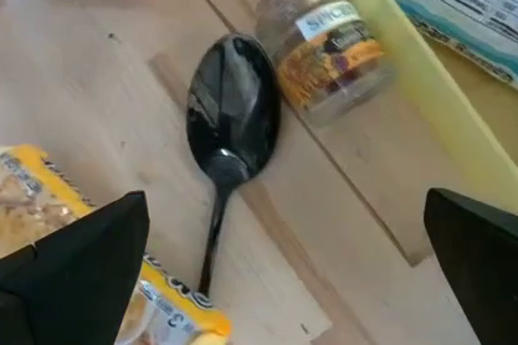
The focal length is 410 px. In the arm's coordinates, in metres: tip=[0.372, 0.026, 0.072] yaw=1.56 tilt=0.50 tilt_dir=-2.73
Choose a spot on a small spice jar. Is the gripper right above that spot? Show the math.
Small spice jar: pixel (329, 47)
Spot straight below the gripper: (318, 199)
Error right in the image ≈ 0.008 m
Error up in the image ≈ 0.059 m
Image right, in the arm's axes = (cos(yaw), sin(yaw)) = (cos(1.56), sin(1.56)) = (0.011, 1.000)
Image up, in the arm's axes = (-sin(yaw), cos(yaw)) = (-1.000, 0.011)
Move = error right × image right + error up × image up = 0.008 × (0.011, 1.000) + 0.059 × (-1.000, 0.011) = (-0.059, 0.009) m
Target = tip + move = (0.372, 0.026) + (-0.059, 0.009) = (0.313, 0.035) m
Length of the move = √((-0.059)² + 0.009²) = 0.060 m
Lined up (within 0.02 m)? 0.060 ≥ 0.02, so no
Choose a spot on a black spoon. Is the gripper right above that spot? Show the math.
Black spoon: pixel (234, 120)
Spot straight below the gripper: (318, 199)
Error right in the image ≈ -0.034 m
Error up in the image ≈ 0.035 m
Image right, in the arm's axes = (cos(yaw), sin(yaw)) = (cos(1.56), sin(1.56)) = (0.011, 1.000)
Image up, in the arm's axes = (-sin(yaw), cos(yaw)) = (-1.000, 0.011)
Move = error right × image right + error up × image up = -0.034 × (0.011, 1.000) + 0.035 × (-1.000, 0.011) = (-0.035, -0.034) m
Target = tip + move = (0.372, 0.026) + (-0.035, -0.034) = (0.337, -0.008) m
Length of the move = √((-0.035)² + (-0.034)²) = 0.049 m
Lined up (within 0.02 m)? 0.049 ≥ 0.02, so no
